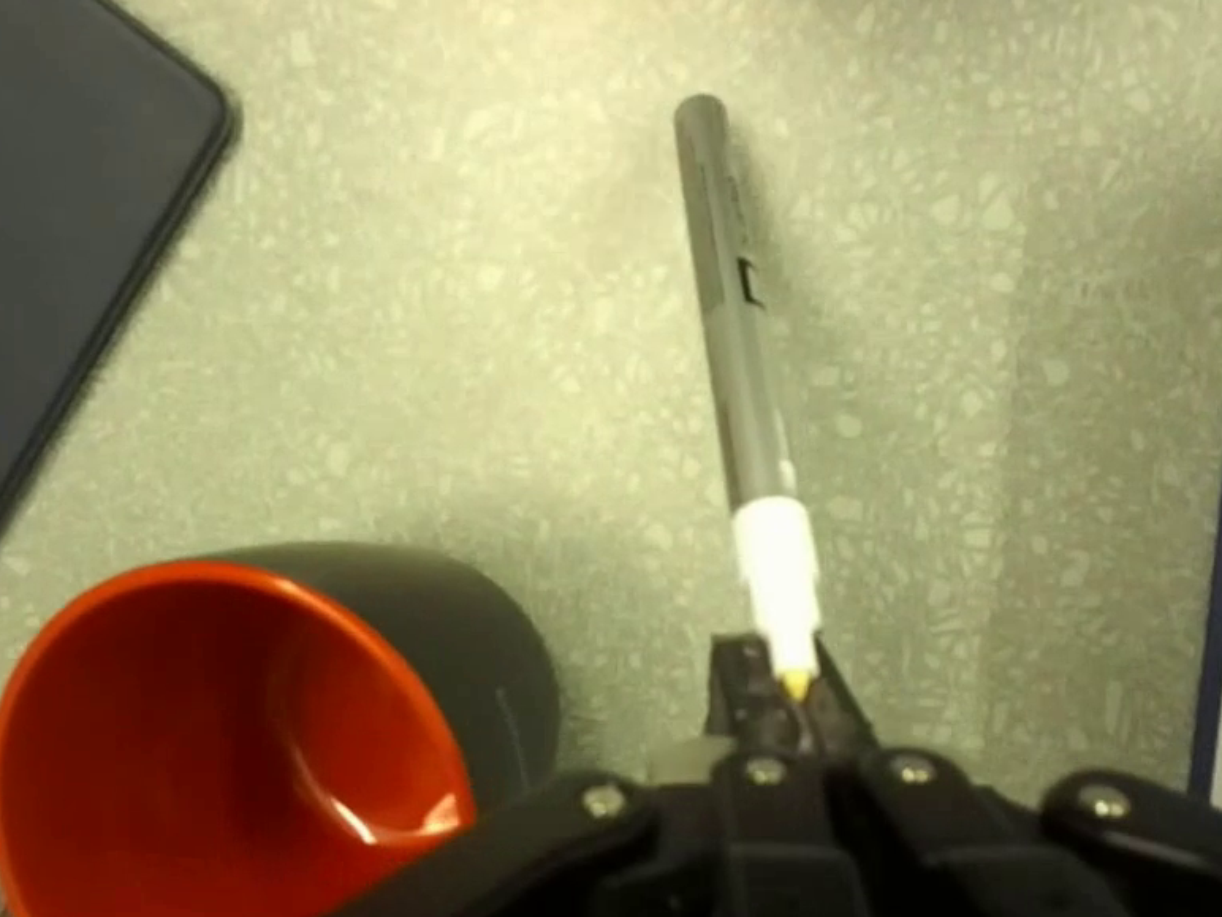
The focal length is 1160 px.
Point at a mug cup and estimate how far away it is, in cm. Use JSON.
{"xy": [216, 792], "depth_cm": 25.0}
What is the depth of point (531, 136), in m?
0.241
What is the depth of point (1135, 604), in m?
0.225
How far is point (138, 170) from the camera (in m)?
0.261
